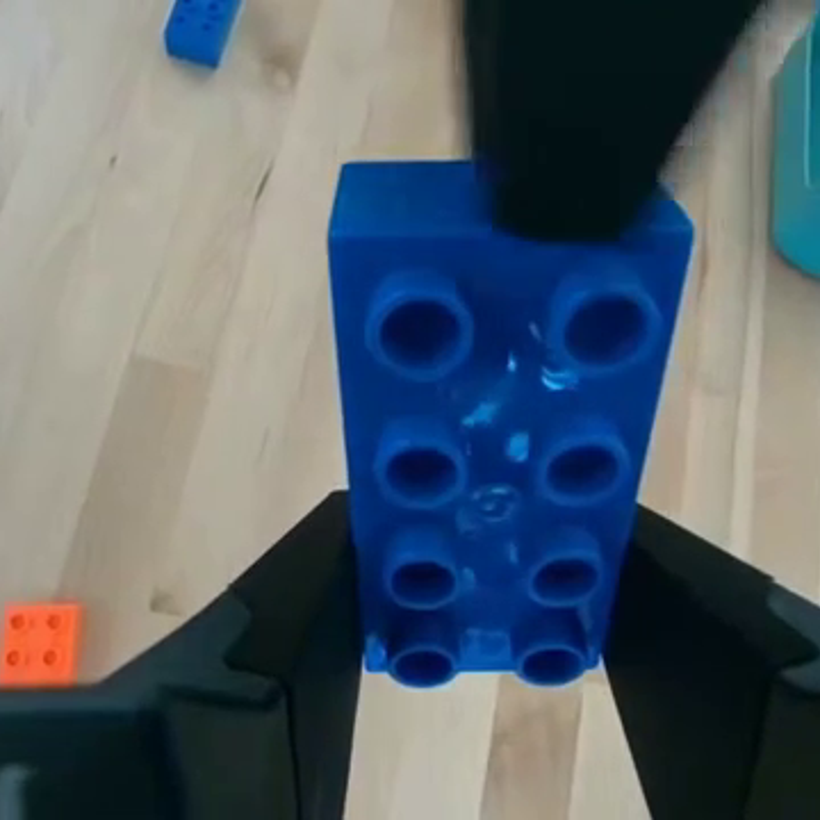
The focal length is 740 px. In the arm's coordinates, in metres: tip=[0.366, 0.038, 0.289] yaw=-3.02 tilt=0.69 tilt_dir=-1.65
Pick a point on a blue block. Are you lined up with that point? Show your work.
Blue block: at (504, 331)
Spot straight below the gripper: (465, 537)
Error right in the picture ~ -0.008 m (measured parallel to the ground, though from here the point appears right of the landing spot)
Error up in the picture ~ 0.012 m
Picture right, in the arm's axes = (cos(yaw), sin(yaw)) = (cos(-3.02), sin(-3.02)) = (-0.993, -0.121)
Picture up, in the arm's axes = (-sin(yaw), cos(yaw)) = (0.121, -0.993)
Move = error right * picture right + error up * picture up = -0.008 * (-0.993, -0.121) + 0.012 * (0.121, -0.993) = (0.009, -0.011) m
New position = tip + move = (0.366, 0.038) + (0.009, -0.011) = (0.375, 0.027) m
Distance to move = sqrt(0.009**2 + (-0.011)**2) = 0.014 m
Lined up (within 0.02 m)? 0.014 < 0.02, so yes
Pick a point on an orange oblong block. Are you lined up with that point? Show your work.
Orange oblong block: at (44, 625)
Spot straight below the gripper: (465, 537)
Error right in the picture ~ -0.134 m
Error up in the picture ~ -0.005 m
Picture right, in the arm's axes = (cos(yaw), sin(yaw)) = (cos(-3.02), sin(-3.02)) = (-0.993, -0.121)
Picture up, in the arm's axes = (-sin(yaw), cos(yaw)) = (0.121, -0.993)
Move = error right * picture right + error up * picture up = -0.134 * (-0.993, -0.121) + (-0.005) * (0.121, -0.993) = (0.132, 0.021) m
New position = tip + move = (0.366, 0.038) + (0.132, 0.021) = (0.498, 0.059) m
Distance to move = sqrt(0.132**2 + 0.021**2) = 0.134 m
Lined up (within 0.02 m)? 0.134 >= 0.02, so no
